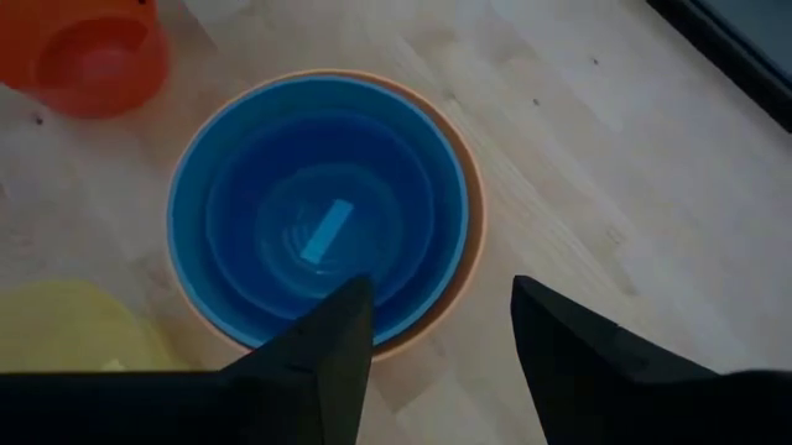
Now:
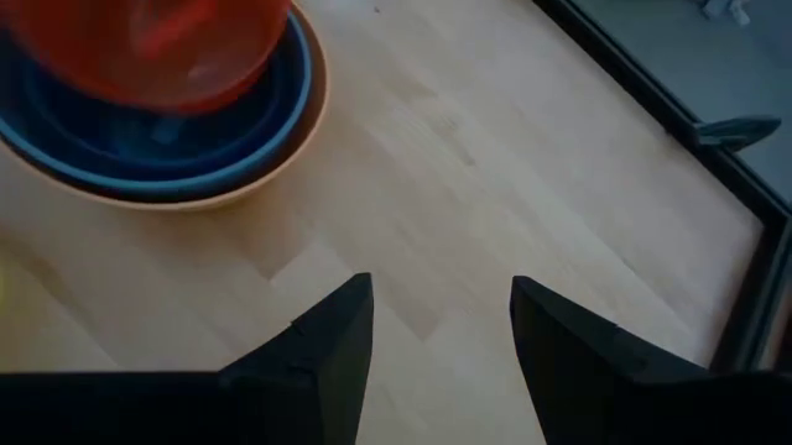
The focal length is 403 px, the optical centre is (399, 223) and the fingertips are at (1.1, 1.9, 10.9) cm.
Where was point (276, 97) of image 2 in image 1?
[427, 242]
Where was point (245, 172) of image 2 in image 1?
[404, 332]
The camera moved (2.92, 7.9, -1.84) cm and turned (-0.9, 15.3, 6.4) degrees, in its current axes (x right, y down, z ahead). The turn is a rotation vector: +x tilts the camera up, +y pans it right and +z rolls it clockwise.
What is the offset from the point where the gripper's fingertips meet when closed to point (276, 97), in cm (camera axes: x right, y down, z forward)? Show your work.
Match in image 1: (427, 242)
Lens distortion: small
Corrected for the turn = (427, 242) rotated by (0.9, -15.3, -6.4) degrees = (320, 239)
Disparity in y = 239 - 97 = 142 px
Pixels from centre = 239 - 223 = 16 px
Depth = (focal length · move down - pixels from centre · move ahead) / disparity = (403 · 7.9 - 16 · (-1.84)) / 142 = (3183.7 - (-29.44)) / 142 = 3213.14 / 142 = 22.6 cm
Right of the camera = (x - centre x) · depth / focal length = (276 - 399) · 22.6 / 403 = -6.9 cm
Down from the camera = (y - centre y) · depth / focal length = (97 - 223) · 22.6 / 403 = -7.1 cm
From the fingertips = (right, down, depth) - fingertips = (-6.9, -7.1, 22.6) - (1.1, 1.9, 10.9) = (-8.0, -9.0, 11.7) cm
Is that point where the fingertips would close? no
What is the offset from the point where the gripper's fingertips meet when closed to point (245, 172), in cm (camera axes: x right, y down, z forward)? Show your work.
Match in image 1: (404, 332)
Lens distortion: small
Corrected for the turn = (404, 332) rotated by (0.9, -15.3, -6.4) degrees = (307, 333)
Disparity in y = 333 - 172 = 161 px
Pixels from centre = 333 - 223 = 110 px
Depth = (focal length · move down - pixels from centre · move ahead) / disparity = (403 · 7.9 - 110 · (-1.84)) / 161 = (3183.7 - (-202.4)) / 161 = 3386.1 / 161 = 21.0 cm
Right of the camera = (x - centre x) · depth / focal length = (245 - 399) · 21.0 / 403 = -8.0 cm
Down from the camera = (y - centre y) · depth / focal length = (172 - 223) · 21.0 / 403 = -2.7 cm
From the fingertips = (right, down, depth) - fingertips = (-8.0, -2.7, 21.0) - (1.1, 1.9, 10.9) = (-9.1, -4.6, 10.1) cm
Is that point where the fingertips would close? no
